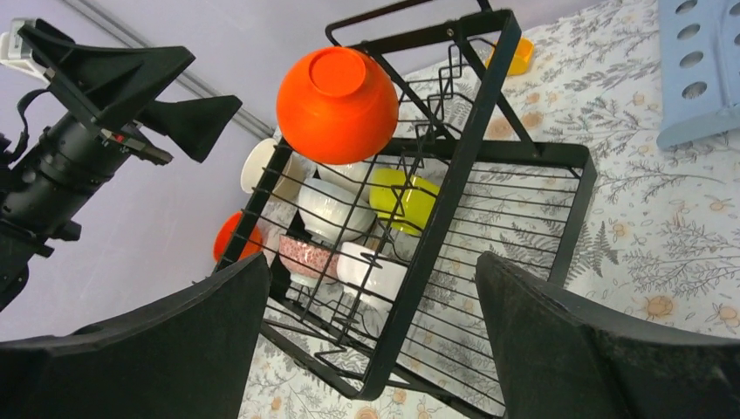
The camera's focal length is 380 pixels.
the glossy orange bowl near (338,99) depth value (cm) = 29.5
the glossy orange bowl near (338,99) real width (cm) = 10.4
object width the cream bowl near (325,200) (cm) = 7.4
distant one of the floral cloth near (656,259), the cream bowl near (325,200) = cream bowl
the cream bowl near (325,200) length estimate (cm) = 10.8
